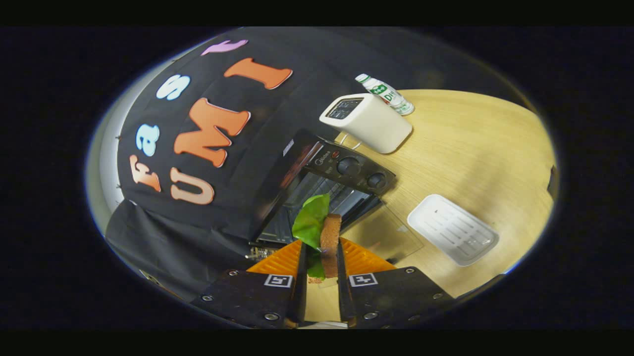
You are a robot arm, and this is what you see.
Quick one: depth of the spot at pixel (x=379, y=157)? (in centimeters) That's 39.7 cm.
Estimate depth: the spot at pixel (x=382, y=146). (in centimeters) Somewhere near 35.0 cm.
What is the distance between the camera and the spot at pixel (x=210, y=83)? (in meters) Depth: 0.423 m.
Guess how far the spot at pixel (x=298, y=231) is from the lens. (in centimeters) The spot at pixel (x=298, y=231) sits about 13.3 cm away.
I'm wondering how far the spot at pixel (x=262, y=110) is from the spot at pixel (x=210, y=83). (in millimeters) Somewhere around 308 mm.
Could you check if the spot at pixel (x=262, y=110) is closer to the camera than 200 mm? no
